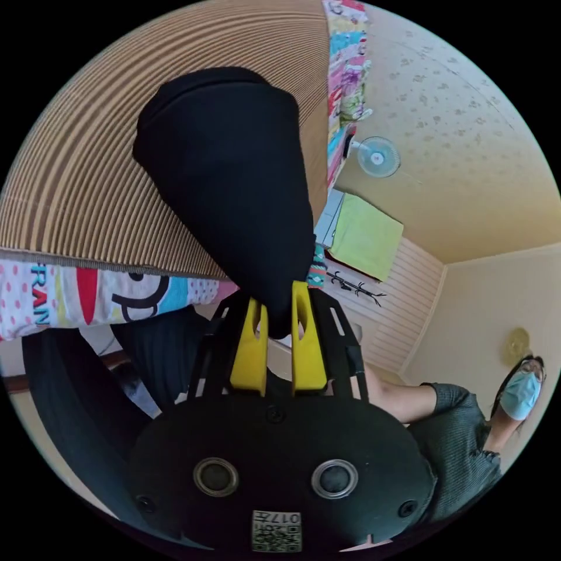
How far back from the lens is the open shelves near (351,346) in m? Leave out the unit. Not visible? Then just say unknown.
unknown
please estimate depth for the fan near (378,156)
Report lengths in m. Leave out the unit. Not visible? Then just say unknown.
0.90
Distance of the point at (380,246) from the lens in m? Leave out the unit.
2.02
